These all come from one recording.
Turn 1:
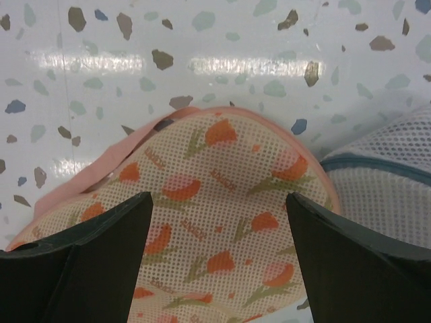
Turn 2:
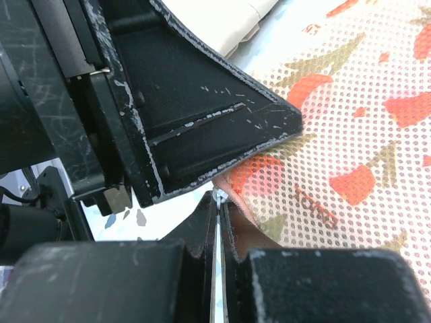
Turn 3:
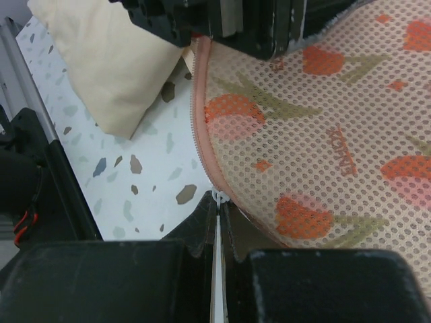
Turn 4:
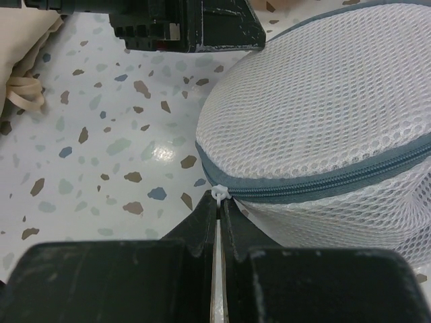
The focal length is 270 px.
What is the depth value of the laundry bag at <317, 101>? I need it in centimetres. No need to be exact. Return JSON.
{"estimate_cm": 15}
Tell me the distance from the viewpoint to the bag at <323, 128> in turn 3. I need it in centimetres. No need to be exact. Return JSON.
{"estimate_cm": 13}
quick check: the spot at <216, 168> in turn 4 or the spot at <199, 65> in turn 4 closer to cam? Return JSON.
{"estimate": "spot at <216, 168> in turn 4"}
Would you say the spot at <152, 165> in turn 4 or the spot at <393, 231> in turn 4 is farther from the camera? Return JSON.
{"estimate": "spot at <152, 165> in turn 4"}
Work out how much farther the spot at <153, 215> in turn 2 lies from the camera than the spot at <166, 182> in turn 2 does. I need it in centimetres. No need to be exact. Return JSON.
{"estimate_cm": 15}
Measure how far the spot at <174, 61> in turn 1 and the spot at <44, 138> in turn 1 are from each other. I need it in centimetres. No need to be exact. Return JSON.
{"estimate_cm": 14}
